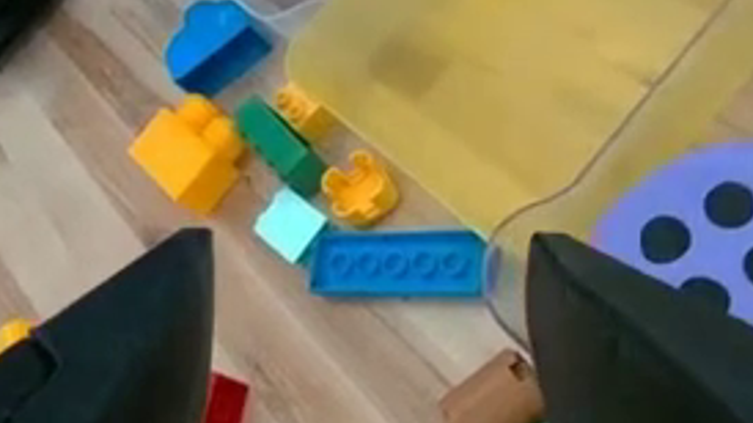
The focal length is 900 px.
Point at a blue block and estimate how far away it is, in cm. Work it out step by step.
Location: (218, 45)
Edge pixels: (173, 80), (245, 16)
Size in the image = √((245 - 173)² + (80 - 16)²) = 96 px
Real size ≈ 6.3 cm
Distance from the camera = focal length × real size / size in the image = 900 × 6.3 / 96 = 59.1 cm
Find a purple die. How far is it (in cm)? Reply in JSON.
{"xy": [724, 223], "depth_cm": 31.4}
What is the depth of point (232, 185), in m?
0.554
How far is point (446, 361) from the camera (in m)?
0.433
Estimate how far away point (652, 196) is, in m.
0.332
